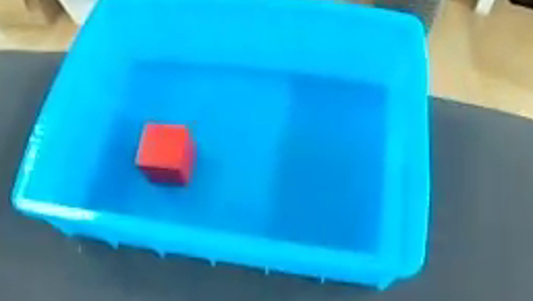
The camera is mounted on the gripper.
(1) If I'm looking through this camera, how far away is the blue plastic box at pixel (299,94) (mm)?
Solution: Approx. 308 mm.
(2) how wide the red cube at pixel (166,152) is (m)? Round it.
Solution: Approx. 0.03 m.
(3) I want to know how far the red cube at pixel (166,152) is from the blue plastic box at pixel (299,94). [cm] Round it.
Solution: Approx. 11 cm.
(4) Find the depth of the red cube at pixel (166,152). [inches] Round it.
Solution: Approx. 11 in.
